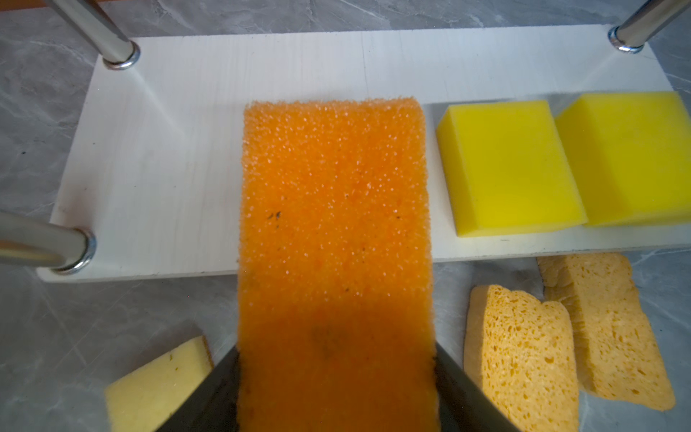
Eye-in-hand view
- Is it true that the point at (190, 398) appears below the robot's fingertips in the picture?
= yes
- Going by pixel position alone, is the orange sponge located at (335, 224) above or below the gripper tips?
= above
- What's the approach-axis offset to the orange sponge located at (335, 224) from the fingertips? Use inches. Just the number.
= 0.4
